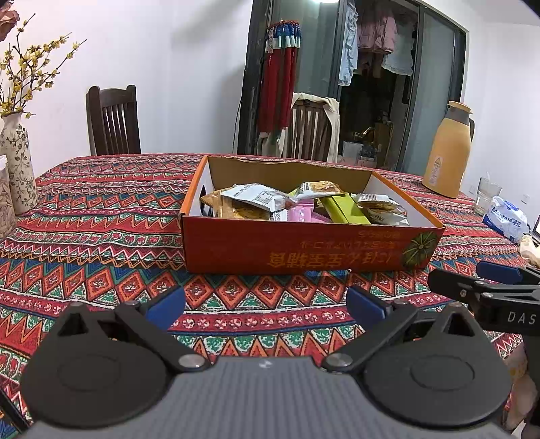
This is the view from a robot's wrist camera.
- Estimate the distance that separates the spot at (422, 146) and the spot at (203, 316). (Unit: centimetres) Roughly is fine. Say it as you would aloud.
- two hundred eighty-one centimetres
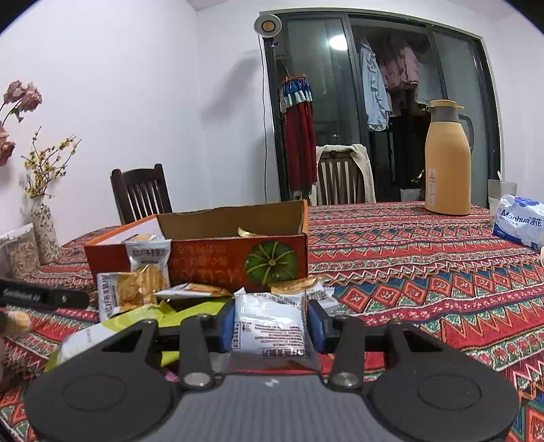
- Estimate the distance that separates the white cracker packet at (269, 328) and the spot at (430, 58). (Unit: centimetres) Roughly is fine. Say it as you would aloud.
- three hundred thirty-five centimetres
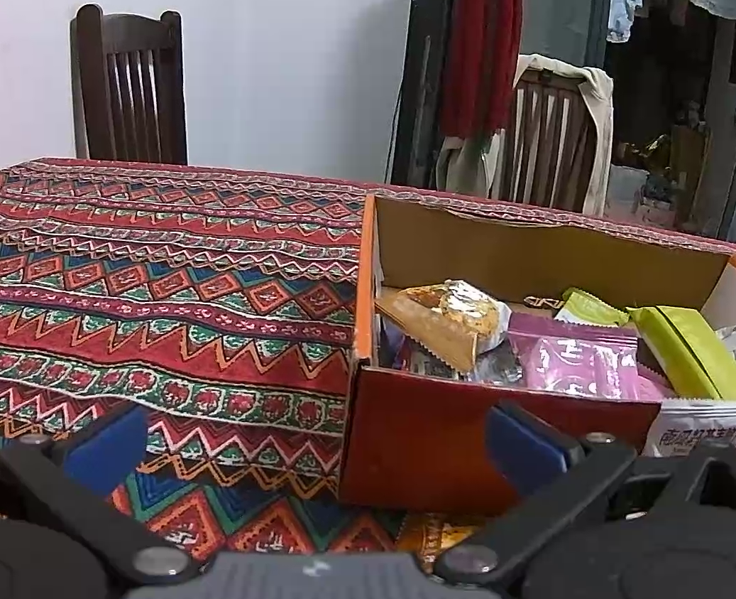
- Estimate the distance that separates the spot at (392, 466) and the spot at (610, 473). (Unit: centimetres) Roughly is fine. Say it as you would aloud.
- twelve centimetres
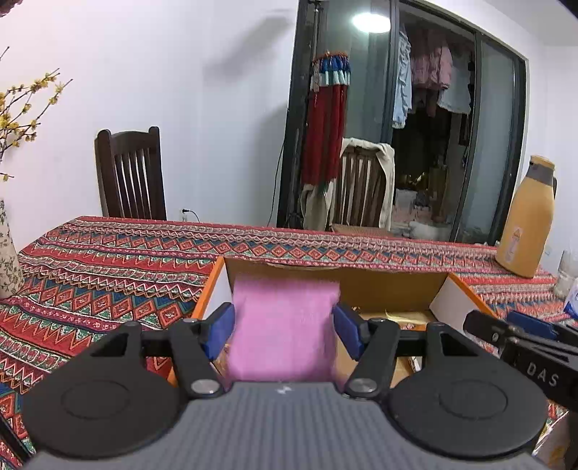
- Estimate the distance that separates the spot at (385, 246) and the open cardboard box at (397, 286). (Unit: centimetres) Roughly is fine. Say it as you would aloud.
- twenty-six centimetres
